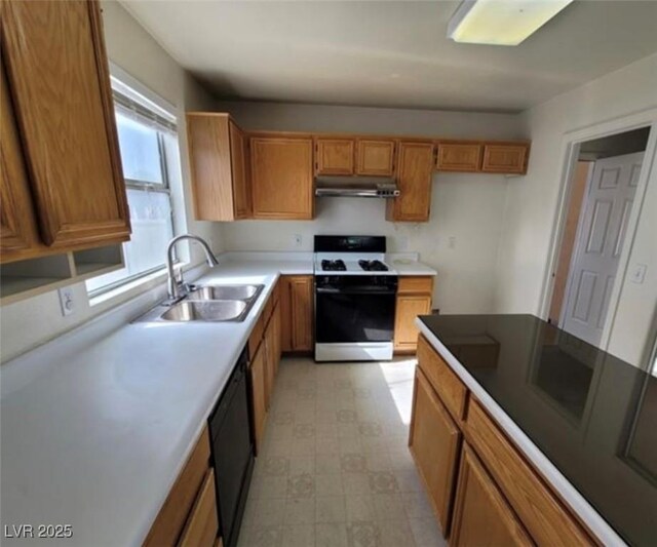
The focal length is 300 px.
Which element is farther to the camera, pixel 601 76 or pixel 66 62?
pixel 601 76

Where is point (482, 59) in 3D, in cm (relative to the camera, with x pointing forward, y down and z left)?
(201, -142, -102)

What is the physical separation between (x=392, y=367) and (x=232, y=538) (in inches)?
76.4

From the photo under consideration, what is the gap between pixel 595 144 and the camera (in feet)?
9.78

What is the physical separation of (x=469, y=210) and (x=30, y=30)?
3497 mm

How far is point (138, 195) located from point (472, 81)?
257 centimetres

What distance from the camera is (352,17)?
1595mm

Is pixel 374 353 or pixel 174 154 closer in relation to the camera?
pixel 174 154

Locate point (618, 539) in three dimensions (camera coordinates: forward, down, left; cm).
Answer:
(55, 48, -53)

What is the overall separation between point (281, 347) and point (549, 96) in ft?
10.9

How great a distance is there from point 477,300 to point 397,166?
1.86m

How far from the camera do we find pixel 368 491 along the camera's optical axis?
165 cm

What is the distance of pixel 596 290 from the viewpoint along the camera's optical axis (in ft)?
10.1

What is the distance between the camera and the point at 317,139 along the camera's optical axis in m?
2.81

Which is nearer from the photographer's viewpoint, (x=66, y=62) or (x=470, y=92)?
(x=66, y=62)

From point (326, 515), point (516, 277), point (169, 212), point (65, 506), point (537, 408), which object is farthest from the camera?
point (516, 277)

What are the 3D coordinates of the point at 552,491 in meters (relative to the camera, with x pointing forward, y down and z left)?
(0.73, 0.52, -0.54)

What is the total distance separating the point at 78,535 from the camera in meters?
0.54

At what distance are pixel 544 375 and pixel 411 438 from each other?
957 millimetres

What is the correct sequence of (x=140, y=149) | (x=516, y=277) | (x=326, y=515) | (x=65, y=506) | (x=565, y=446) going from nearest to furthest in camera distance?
(x=65, y=506) → (x=565, y=446) → (x=326, y=515) → (x=140, y=149) → (x=516, y=277)

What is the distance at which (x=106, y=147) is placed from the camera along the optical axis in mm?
943

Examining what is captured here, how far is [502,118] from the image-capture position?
3.21 meters

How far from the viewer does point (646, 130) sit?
104 inches
